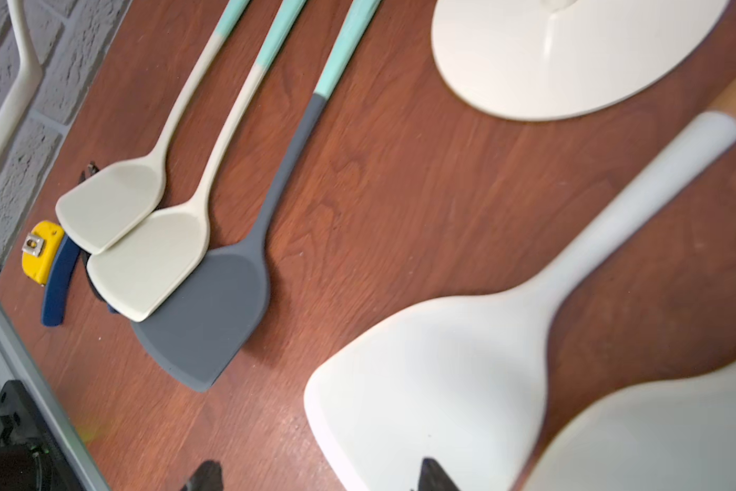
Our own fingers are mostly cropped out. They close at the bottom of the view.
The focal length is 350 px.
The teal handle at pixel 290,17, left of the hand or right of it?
left

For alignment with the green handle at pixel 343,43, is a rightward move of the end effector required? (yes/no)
Yes

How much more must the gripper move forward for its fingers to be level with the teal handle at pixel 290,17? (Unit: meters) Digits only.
0.272

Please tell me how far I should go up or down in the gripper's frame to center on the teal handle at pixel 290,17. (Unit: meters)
up by 0.136

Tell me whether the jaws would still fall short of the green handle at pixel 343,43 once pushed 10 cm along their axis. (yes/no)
Yes

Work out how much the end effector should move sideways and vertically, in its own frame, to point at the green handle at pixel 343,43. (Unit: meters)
right by 0.014, up by 0.115

